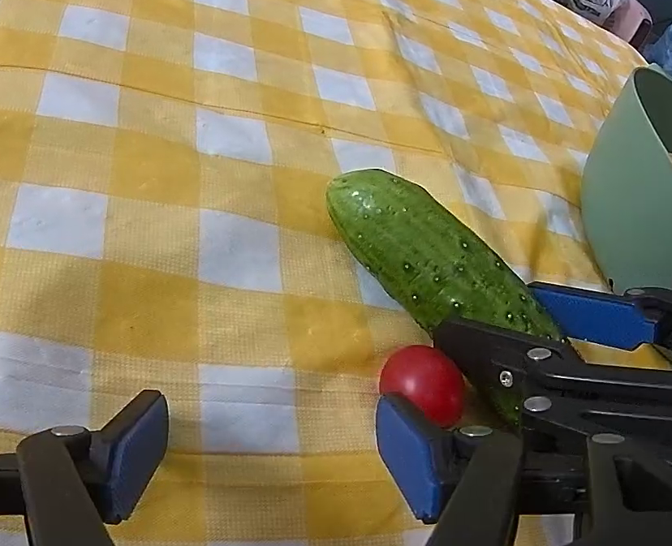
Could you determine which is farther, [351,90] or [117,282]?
[351,90]

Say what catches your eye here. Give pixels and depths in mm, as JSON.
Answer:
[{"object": "bowl", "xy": [635, 175], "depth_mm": 263}, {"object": "small red tomato", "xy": [424, 382], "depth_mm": 185}]

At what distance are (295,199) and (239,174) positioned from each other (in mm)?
24

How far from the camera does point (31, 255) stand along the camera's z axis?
0.164 meters

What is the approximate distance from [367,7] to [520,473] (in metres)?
0.325

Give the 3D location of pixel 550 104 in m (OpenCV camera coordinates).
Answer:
(0.155, -0.119, 0.402)

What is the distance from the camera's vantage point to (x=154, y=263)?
0.184 m

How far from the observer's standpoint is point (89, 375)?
6.09 inches

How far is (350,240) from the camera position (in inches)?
8.56

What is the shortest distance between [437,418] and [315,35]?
0.700 ft

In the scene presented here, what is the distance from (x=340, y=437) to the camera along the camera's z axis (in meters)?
0.182

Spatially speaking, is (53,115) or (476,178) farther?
(476,178)

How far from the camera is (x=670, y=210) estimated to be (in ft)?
0.797

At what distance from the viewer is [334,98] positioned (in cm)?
27.7

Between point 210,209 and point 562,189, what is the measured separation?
0.219 meters

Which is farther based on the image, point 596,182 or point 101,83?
point 596,182

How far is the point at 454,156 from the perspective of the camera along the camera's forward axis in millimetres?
295

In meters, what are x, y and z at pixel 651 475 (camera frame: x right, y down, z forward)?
(0.051, 0.032, 0.084)
